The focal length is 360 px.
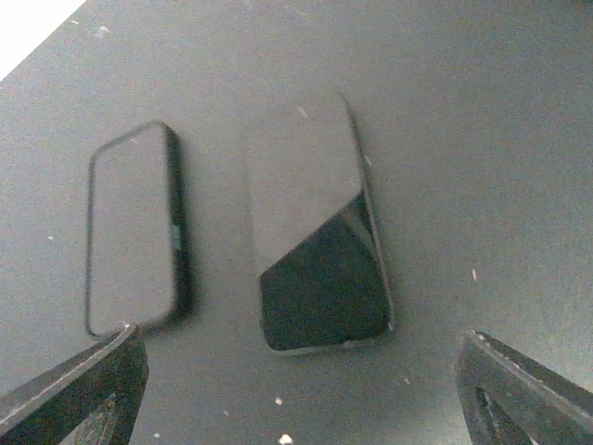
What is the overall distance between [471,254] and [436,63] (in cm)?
11.6

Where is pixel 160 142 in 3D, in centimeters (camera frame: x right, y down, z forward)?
(-10.0, -6.0, 26.4)

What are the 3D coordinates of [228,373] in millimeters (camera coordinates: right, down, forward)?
(-39, 83, 203)

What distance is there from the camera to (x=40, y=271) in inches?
11.32

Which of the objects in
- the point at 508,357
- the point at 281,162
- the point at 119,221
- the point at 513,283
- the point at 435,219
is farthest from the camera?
the point at 119,221

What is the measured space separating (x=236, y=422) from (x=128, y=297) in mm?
104

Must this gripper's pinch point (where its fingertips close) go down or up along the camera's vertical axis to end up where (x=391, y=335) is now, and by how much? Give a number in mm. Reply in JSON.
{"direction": "down", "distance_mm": 21}

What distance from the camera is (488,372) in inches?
3.06

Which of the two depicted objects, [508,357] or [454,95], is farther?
[454,95]

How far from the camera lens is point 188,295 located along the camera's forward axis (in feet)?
0.748

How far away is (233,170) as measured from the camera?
0.806ft

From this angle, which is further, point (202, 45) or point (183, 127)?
point (202, 45)

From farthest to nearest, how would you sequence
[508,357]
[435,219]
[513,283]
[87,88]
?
[87,88], [435,219], [513,283], [508,357]

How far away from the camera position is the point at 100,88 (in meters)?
0.335

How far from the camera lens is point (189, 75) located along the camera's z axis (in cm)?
29.3

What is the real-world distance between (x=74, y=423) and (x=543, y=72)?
24.1 centimetres

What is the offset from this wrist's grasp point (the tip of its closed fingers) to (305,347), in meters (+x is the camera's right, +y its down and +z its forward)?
(0.004, 0.031, 0.094)

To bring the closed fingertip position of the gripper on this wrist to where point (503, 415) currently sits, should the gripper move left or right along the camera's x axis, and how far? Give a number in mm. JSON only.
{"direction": "right", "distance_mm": 45}

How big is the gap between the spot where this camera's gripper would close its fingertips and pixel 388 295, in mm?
96

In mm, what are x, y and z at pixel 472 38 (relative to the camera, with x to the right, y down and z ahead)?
(102, -109, 210)

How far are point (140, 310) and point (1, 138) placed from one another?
293mm

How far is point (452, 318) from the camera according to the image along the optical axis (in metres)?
0.170

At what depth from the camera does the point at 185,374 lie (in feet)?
0.696

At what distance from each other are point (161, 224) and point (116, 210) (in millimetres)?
46

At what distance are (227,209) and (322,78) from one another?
0.108 metres

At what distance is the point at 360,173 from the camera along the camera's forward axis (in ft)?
0.685
